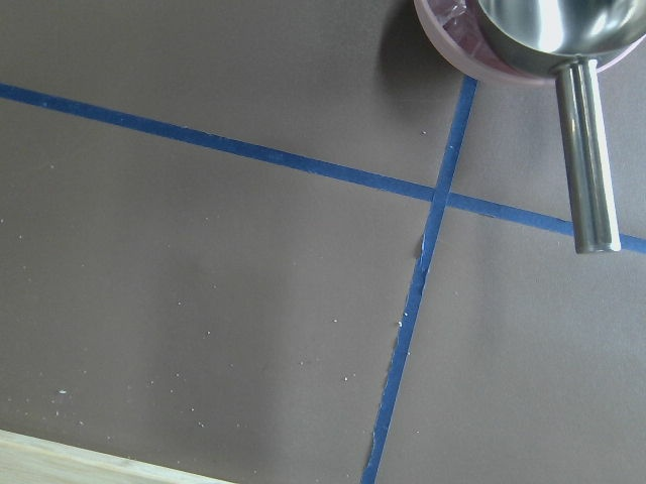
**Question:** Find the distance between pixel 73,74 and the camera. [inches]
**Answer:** The camera is 12.9 in from pixel 73,74.

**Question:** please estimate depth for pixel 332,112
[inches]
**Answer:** That's 13.0 in.

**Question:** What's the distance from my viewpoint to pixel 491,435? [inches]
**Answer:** 13.4 in or so.

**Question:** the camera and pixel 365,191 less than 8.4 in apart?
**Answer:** no

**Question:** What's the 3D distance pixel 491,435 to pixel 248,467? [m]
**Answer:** It's about 0.178 m.

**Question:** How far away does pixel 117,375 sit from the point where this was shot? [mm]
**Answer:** 338 mm.

